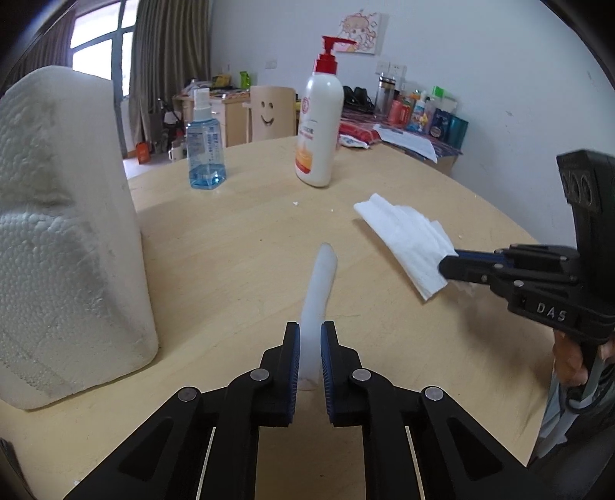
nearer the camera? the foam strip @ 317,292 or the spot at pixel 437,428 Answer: the spot at pixel 437,428
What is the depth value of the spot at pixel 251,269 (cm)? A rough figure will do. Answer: about 18 cm
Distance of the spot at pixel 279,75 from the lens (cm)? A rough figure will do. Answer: about 141 cm
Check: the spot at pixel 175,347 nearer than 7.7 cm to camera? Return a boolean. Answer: false
